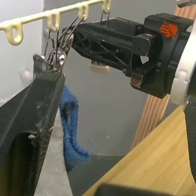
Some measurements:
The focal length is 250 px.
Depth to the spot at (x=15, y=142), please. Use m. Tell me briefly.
Measured from the camera, the spot at (x=15, y=142) is 0.063m away.
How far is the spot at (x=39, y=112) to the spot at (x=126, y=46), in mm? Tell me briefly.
The spot at (x=39, y=112) and the spot at (x=126, y=46) sit about 104mm from each other.
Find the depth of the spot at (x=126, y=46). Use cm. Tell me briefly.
In this image, the depth of the spot at (x=126, y=46) is roughly 16.0cm.
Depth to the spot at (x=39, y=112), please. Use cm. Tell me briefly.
Relative to the camera, the spot at (x=39, y=112) sits at a depth of 7.0cm.
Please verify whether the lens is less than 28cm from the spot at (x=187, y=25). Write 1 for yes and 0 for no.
1
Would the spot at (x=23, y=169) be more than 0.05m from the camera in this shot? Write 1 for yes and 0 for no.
1
